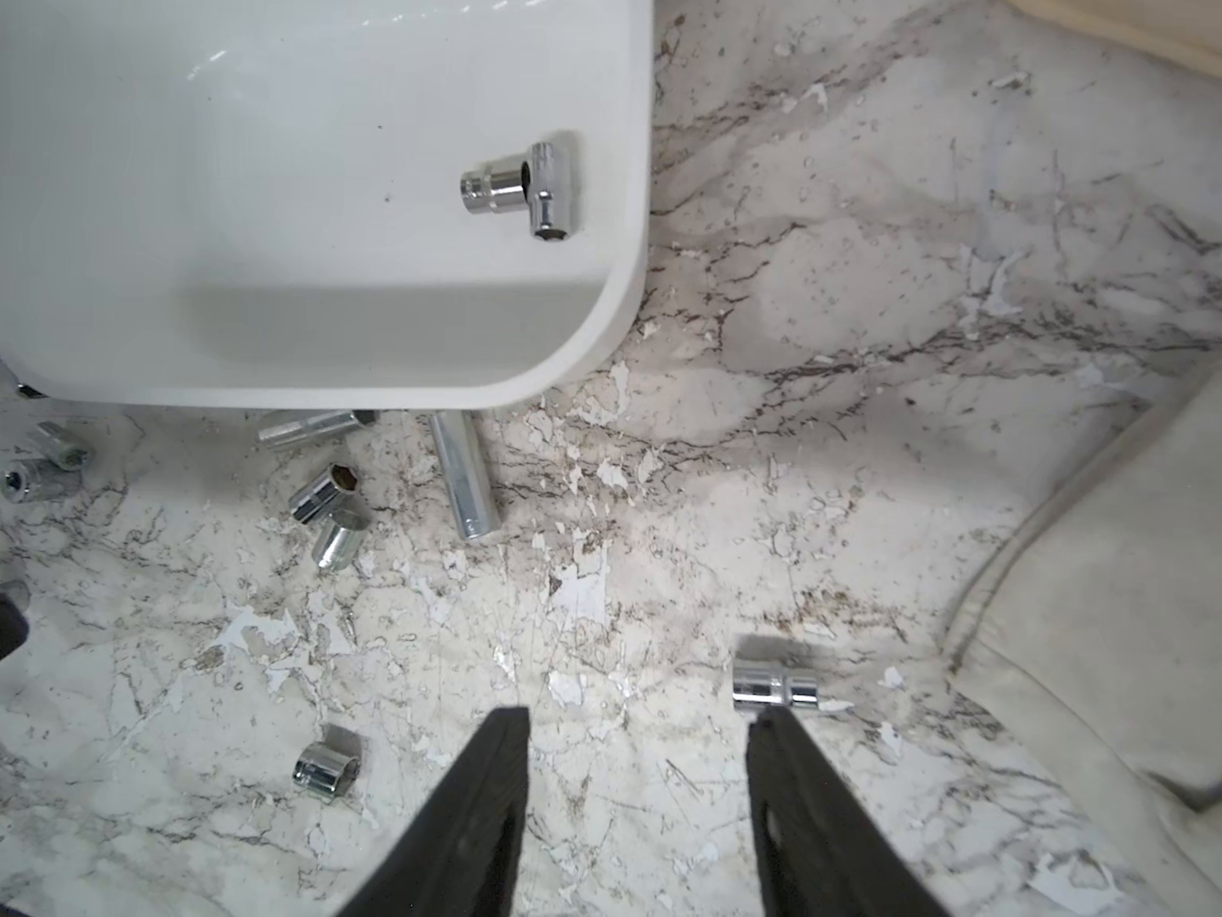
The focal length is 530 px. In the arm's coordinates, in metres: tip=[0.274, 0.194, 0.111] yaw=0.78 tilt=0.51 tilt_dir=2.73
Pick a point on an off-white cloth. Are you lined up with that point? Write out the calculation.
Off-white cloth: at (1167, 617)
Where the gripper would land: (683, 588)
Error right in the image ≈ 0.151 m
Error up in the image ≈ 0.002 m
Image right, in the arm's axes = (cos(yaw), sin(yaw)) = (cos(0.78), sin(0.78)) = (0.711, 0.703)
Image up, in the arm's axes = (-sin(yaw), cos(yaw)) = (-0.703, 0.711)
Move = error right × image right + error up × image up = 0.151 × (0.711, 0.703) + 0.002 × (-0.703, 0.711) = (0.106, 0.108) m
Target = tip + move = (0.274, 0.194) + (0.106, 0.108) = (0.380, 0.302) m
Length of the move = √(0.106² + 0.108²) = 0.151 m
Lined up (within 0.02 m)? 0.151 ≥ 0.02, so no
